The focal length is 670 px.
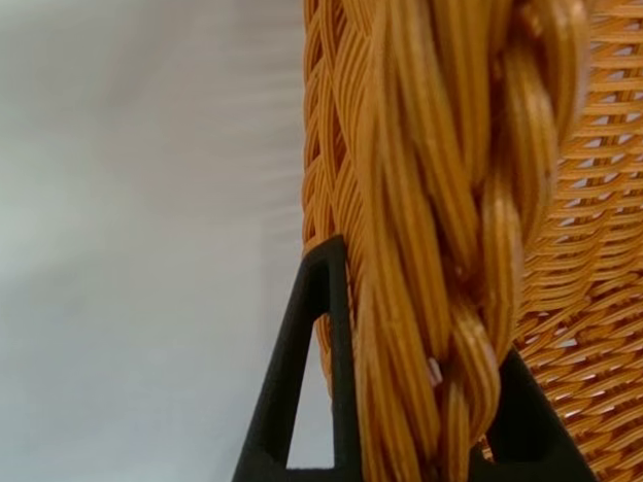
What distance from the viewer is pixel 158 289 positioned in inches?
7.26

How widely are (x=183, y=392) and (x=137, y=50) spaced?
9.8 cm

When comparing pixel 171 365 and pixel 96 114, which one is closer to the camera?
pixel 96 114

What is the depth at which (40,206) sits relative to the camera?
6.38 inches

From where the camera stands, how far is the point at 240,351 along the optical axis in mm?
205

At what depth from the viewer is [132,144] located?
168 millimetres

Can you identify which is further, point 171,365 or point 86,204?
point 171,365

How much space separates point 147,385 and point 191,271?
3.7 centimetres

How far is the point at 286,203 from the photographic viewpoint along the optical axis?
19.6cm

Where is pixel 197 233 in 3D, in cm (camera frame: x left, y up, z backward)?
(3.4, 0.2, -18.5)

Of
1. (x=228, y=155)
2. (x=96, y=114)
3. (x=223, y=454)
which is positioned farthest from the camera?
(x=223, y=454)

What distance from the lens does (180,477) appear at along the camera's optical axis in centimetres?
20.9

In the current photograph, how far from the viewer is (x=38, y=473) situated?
7.23 inches

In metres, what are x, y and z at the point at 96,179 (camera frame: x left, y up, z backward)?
(0.056, 0.015, -0.167)

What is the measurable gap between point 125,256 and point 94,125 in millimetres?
35

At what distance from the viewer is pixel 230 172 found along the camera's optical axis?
0.603ft

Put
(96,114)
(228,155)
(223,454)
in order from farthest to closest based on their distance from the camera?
(223,454) → (228,155) → (96,114)

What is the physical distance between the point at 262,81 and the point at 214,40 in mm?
16

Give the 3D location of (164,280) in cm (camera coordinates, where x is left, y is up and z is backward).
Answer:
(4.3, -1.1, -18.4)

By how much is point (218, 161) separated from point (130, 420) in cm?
8.0

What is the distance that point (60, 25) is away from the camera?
5.99 inches
